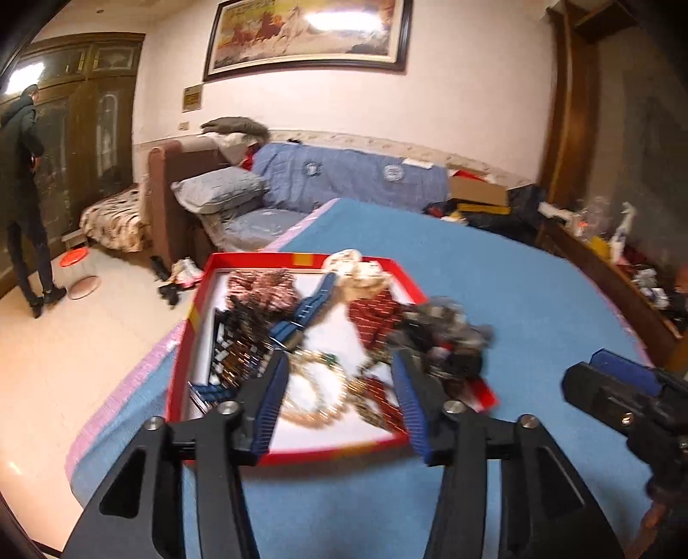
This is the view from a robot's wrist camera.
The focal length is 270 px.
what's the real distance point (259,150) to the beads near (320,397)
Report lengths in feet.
7.1ft
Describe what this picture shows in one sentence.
Black gripper jaws reach towards a tray of hair accessories and beaded jewellery on a cloth-covered table, in a room with a sofa, a framed picture of horses and a person standing at the left.
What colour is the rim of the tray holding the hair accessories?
The rim of the tray is mostly red.
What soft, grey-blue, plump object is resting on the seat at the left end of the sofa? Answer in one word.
Pillow
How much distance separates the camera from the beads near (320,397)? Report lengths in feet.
0.7ft
